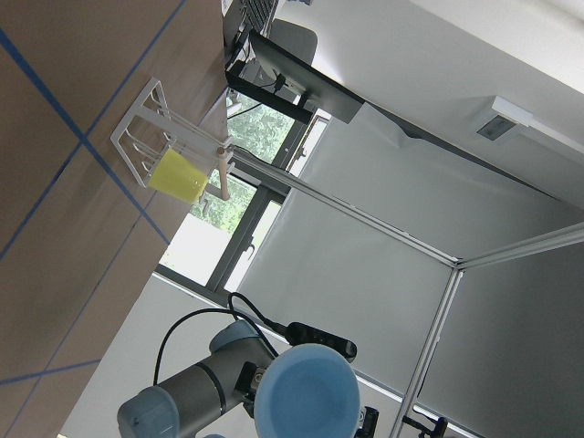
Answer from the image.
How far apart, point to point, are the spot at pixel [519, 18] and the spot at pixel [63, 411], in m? About 2.60 m
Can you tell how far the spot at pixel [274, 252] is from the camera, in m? About 2.72 m
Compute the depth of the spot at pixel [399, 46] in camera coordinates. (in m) About 2.47 m
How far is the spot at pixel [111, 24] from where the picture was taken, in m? About 0.55 m
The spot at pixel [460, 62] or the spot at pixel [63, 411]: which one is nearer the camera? The spot at pixel [63, 411]
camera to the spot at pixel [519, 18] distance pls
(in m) About 2.18 m
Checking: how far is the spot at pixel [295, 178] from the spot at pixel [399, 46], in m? About 1.46 m
